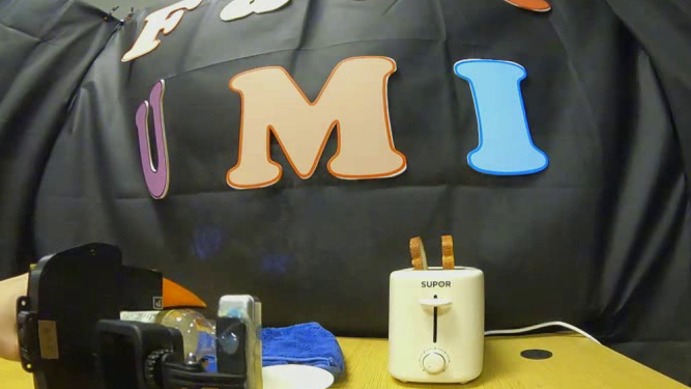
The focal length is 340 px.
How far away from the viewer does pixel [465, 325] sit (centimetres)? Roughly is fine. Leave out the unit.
36
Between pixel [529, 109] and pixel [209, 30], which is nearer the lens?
pixel [529, 109]
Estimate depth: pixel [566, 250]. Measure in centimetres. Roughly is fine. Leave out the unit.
54
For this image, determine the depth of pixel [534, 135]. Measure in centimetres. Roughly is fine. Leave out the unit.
60
